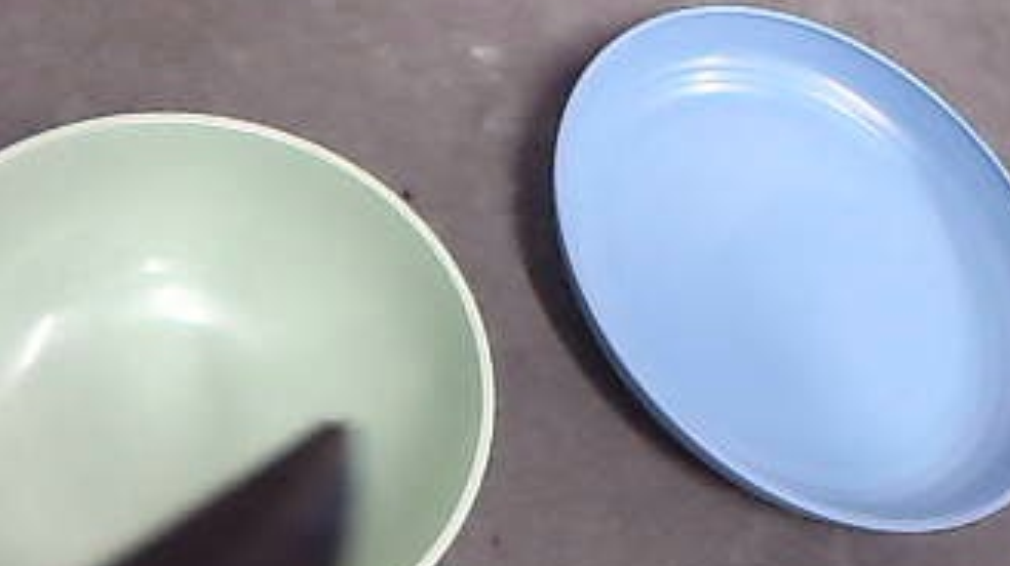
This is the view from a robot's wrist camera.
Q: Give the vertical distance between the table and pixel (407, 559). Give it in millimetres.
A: Its height is 52 millimeters.
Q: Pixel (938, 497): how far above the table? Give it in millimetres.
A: Its height is 17 millimeters.
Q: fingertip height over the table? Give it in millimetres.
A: The tips are 249 millimeters up.
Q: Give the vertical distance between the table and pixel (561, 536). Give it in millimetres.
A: Its height is 0 millimeters.
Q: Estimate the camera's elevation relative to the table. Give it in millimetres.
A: The camera is at 350 millimeters.
